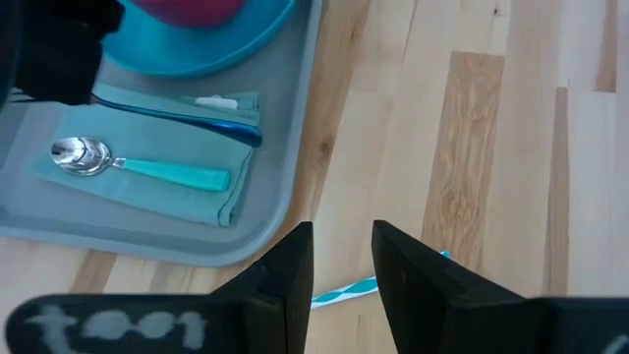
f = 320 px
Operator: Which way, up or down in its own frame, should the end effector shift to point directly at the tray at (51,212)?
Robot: Down.
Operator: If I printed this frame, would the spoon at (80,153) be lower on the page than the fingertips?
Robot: No.
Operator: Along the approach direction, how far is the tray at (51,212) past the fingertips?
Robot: About 7.3 in.
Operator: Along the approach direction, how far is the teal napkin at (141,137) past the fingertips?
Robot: About 8.5 in.
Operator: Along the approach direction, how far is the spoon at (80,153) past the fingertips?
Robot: About 7.8 in.
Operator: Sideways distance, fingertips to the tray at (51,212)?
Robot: Left: 10.8 in.
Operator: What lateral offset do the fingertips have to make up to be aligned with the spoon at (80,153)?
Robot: Left: 9.4 in.
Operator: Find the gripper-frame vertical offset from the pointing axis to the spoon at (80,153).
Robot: Down: 1.0 in.
